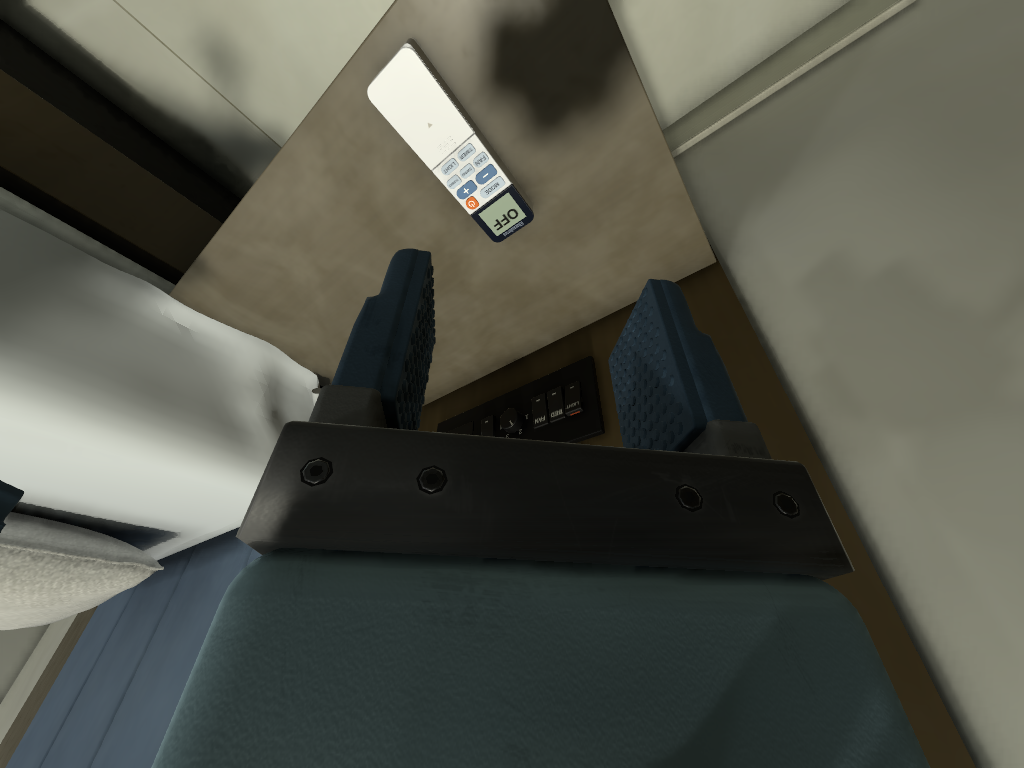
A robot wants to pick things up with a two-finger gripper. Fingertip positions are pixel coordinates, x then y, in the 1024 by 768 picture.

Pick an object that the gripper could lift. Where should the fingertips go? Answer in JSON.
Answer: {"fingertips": [[432, 178], [493, 126]]}

